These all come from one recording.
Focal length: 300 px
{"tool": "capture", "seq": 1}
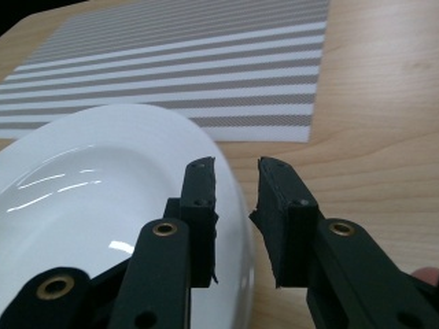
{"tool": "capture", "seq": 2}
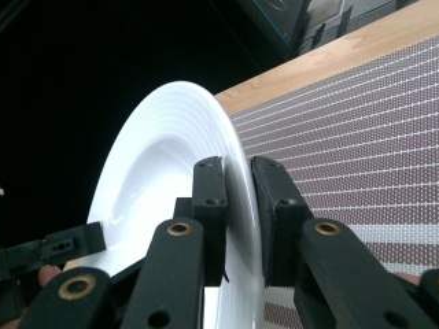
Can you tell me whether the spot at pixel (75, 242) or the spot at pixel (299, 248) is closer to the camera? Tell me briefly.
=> That would be the spot at pixel (299, 248).
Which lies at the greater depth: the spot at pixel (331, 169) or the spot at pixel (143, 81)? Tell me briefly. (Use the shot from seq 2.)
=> The more distant is the spot at pixel (143, 81).
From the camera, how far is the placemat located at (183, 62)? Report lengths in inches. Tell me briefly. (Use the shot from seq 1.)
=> I'd say 12.2 inches.
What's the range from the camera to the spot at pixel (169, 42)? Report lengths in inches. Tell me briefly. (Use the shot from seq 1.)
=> 13.8 inches from the camera.
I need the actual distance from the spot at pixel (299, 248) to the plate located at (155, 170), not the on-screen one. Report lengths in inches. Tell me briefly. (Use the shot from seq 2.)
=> Roughly 5.8 inches.
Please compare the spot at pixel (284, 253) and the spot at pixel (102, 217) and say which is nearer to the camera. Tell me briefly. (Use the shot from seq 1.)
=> The spot at pixel (284, 253) is nearer the lens.
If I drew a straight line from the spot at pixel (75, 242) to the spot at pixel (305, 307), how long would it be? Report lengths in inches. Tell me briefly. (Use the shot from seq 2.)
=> They're about 7.8 inches apart.
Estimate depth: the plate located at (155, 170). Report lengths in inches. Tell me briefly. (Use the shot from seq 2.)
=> That's 8.0 inches.
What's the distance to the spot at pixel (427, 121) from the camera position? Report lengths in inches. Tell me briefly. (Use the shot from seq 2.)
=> Estimated at 7.6 inches.
